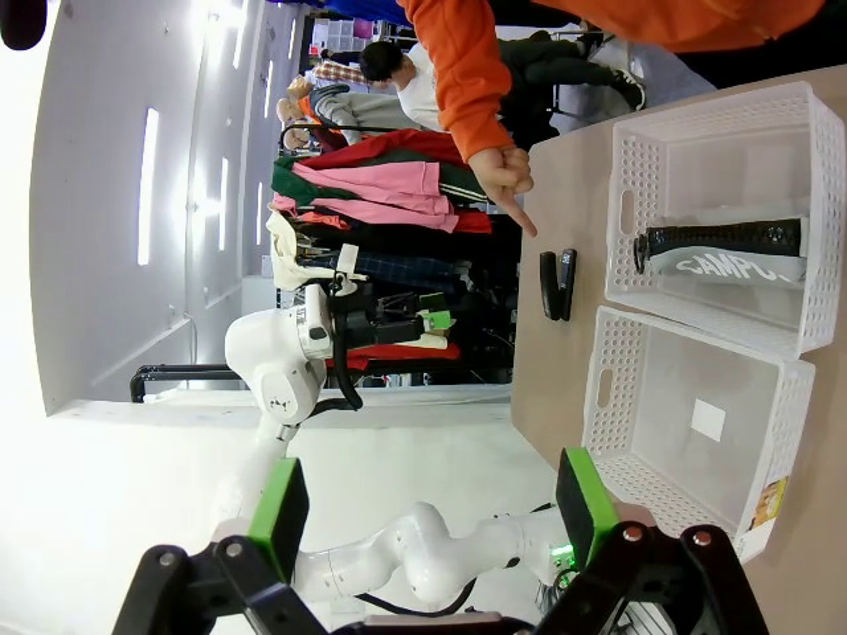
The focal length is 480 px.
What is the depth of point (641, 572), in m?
0.084
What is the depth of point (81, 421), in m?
1.648
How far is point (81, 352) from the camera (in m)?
2.031
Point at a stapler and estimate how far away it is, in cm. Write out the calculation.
Pixel: (559, 286)
Edges: (540, 283), (573, 286)
Size in the image = sqrt((573 - 540)^2 + (286 - 283)^2) = 33 px
Actual size ≈ 5.5 cm
Distance = focal length * actual size / size in the image = 480 * 5.5 / 33 = 80.0 cm
